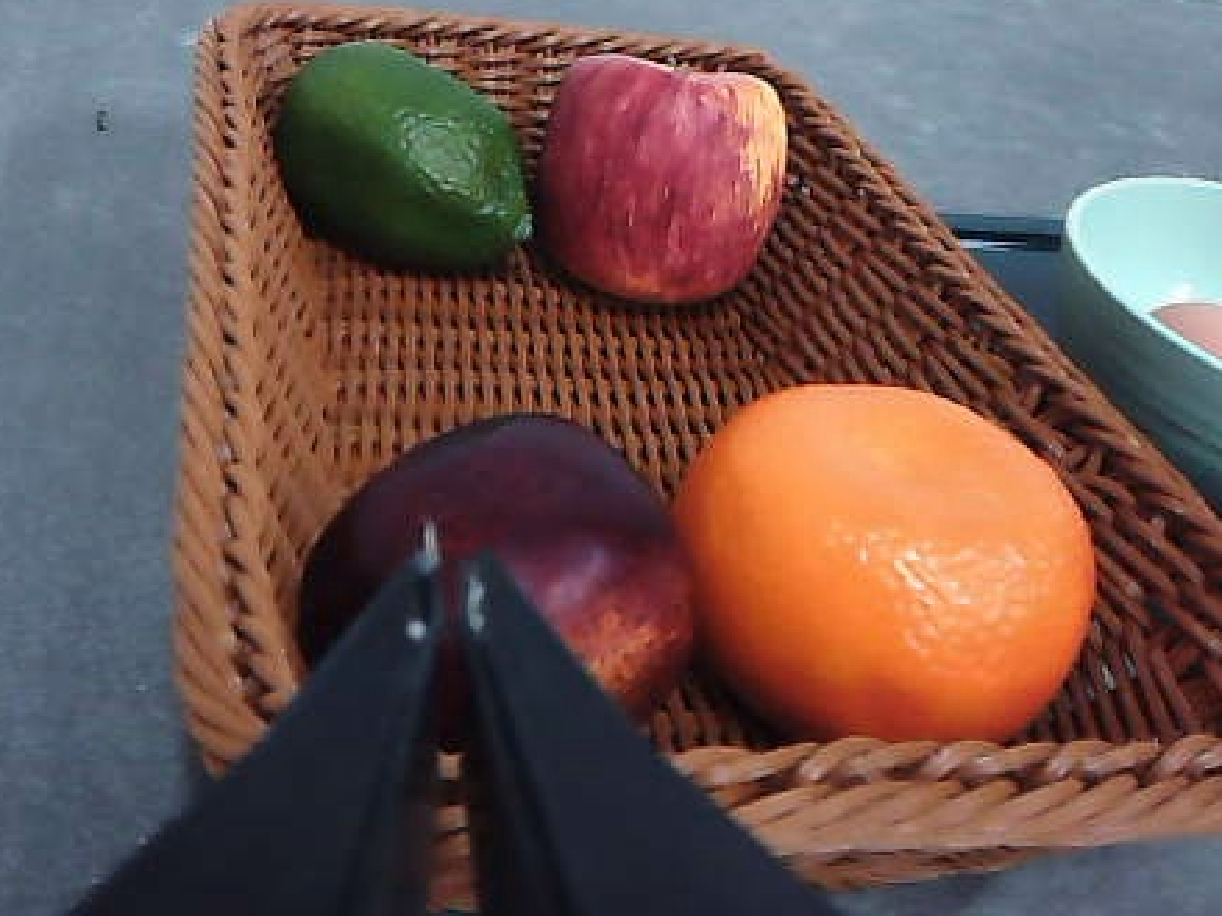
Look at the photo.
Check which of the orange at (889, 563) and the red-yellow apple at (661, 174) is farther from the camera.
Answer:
the red-yellow apple
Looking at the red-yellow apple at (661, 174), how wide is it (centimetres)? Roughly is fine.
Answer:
7 centimetres
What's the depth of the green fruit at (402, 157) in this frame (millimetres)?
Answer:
347 millimetres
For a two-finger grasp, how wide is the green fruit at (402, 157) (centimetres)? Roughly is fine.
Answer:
8 centimetres
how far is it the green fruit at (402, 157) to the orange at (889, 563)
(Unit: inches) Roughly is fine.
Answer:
7 inches
